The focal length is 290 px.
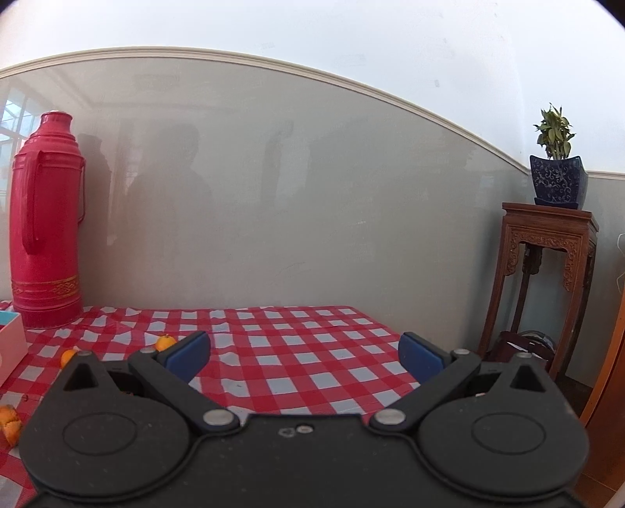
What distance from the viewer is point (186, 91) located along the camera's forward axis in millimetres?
481

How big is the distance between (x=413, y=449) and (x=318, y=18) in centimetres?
85.9

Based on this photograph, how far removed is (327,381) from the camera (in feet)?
1.121

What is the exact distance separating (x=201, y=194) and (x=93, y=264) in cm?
26.7

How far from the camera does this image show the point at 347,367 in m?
0.379

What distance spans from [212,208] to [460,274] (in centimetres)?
76.6

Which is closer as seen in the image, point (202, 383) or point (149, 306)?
point (202, 383)

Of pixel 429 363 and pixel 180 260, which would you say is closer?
pixel 429 363

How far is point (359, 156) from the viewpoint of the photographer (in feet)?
2.127

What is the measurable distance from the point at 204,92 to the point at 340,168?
34.7 cm

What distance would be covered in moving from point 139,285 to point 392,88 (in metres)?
0.796

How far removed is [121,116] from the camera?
17.34 inches

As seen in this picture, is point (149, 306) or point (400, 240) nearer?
point (149, 306)

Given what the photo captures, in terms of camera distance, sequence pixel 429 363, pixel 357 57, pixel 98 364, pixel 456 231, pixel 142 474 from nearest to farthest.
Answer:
pixel 142 474 → pixel 98 364 → pixel 429 363 → pixel 357 57 → pixel 456 231

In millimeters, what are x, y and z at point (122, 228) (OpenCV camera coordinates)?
(-357, -73, 485)

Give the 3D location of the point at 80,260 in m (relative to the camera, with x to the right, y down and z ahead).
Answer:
(-0.451, -0.009, 0.456)

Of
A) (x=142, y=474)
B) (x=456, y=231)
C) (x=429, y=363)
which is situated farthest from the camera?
(x=456, y=231)

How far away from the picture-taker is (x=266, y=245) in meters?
0.603

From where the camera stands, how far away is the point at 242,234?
0.581 meters

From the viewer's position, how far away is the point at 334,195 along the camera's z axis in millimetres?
642

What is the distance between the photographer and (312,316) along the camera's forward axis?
1.903ft

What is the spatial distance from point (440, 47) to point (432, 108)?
0.951 ft

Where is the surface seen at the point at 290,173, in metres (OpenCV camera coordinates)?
(-0.033, -0.195, 0.596)
